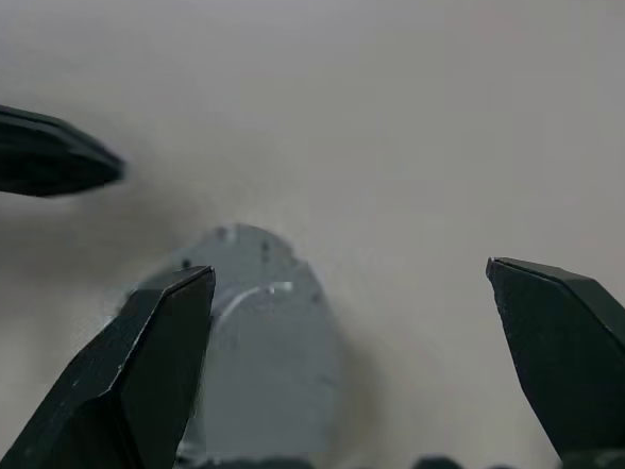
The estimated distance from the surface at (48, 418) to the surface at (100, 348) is 1.2 cm.
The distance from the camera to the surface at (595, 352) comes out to 6.7 cm.
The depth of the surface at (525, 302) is 8.7 cm.
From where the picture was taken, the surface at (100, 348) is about 6.3 cm away.
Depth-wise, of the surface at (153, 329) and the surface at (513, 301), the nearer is the surface at (153, 329).
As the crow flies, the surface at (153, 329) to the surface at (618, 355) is 7.2 cm.
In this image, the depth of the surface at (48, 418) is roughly 5.4 cm.
